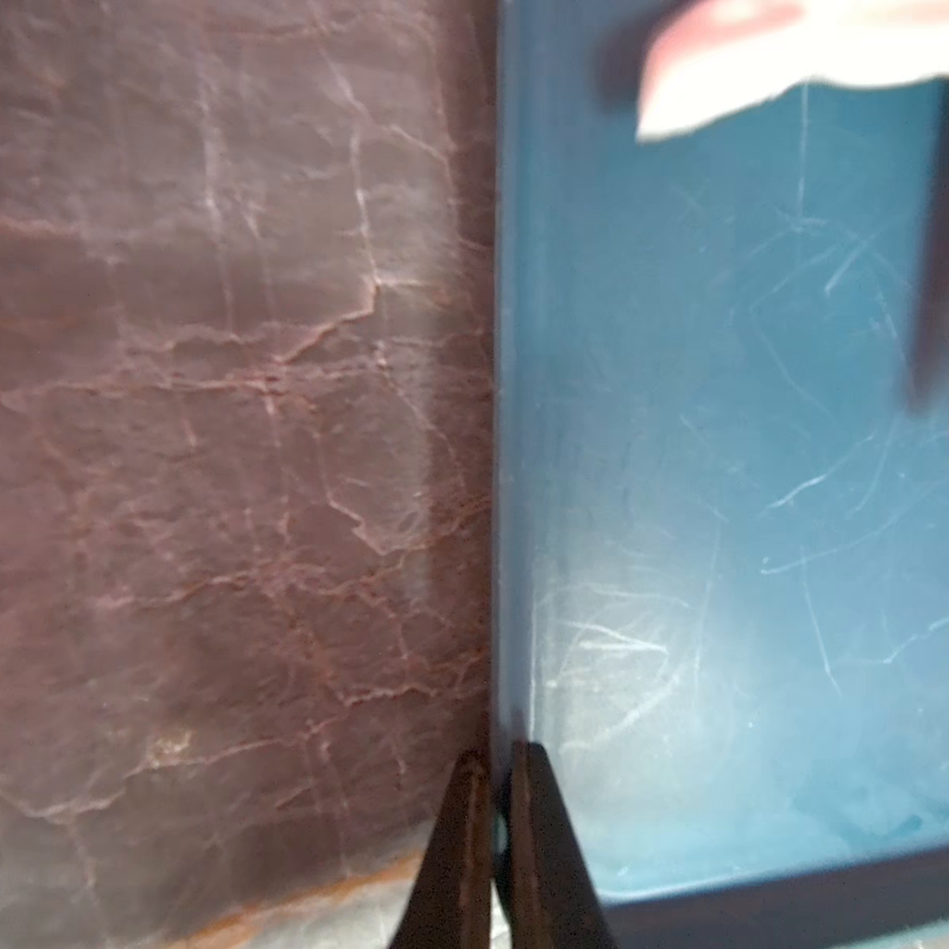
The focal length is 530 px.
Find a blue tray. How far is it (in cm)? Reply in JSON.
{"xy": [832, 660], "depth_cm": 10.7}
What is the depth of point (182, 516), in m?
0.083
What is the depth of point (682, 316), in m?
0.091
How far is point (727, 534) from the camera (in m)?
0.098
